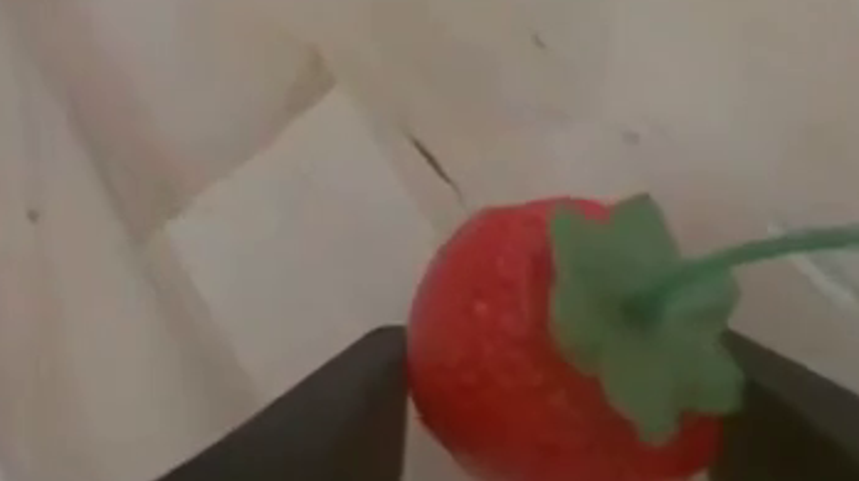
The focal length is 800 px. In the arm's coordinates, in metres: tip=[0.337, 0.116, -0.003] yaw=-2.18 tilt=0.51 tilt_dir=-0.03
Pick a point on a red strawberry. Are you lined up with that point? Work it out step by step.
Red strawberry: pixel (529, 371)
Going straight down, the gripper lands at: (561, 351)
Gap right in the image ≈ 0.001 m
Gap up in the image ≈ 0.001 m
Image right, in the arm's axes = (cos(yaw), sin(yaw)) = (cos(-2.18), sin(-2.18)) = (-0.572, -0.820)
Image up, in the arm's axes = (-sin(yaw), cos(yaw)) = (0.820, -0.572)
Move = gap right * image right + gap up * image up = 0.001 * (-0.572, -0.820) + 0.001 * (0.820, -0.572) = (0.000, -0.001) m
New position = tip + move = (0.337, 0.116) + (0.000, -0.001) = (0.337, 0.115) m
Distance to move = sqrt(0.000^2 + (-0.001)^2) = 0.001 m
Lined up (within 0.02 m)? 0.001 < 0.02, so yes
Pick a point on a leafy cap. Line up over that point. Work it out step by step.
Leafy cap: pixel (692, 371)
Going straight down, the gripper lands at: (561, 351)
Gap right in the image ≈ 0.018 m
Gap up in the image ≈ 0.000 m
Image right, in the arm's axes = (cos(yaw), sin(yaw)) = (cos(-2.18), sin(-2.18)) = (-0.572, -0.820)
Image up, in the arm's axes = (-sin(yaw), cos(yaw)) = (0.820, -0.572)
Move = gap right * image right + gap up * image up = 0.018 * (-0.572, -0.820) + 0.000 * (0.820, -0.572) = (-0.010, -0.015) m
New position = tip + move = (0.337, 0.116) + (-0.010, -0.015) = (0.327, 0.101) m
Distance to move = sqrt((-0.010)^2 + (-0.015)^2) = 0.018 m
Already lined up (within 0.02 m)? 0.018 < 0.02, so yes
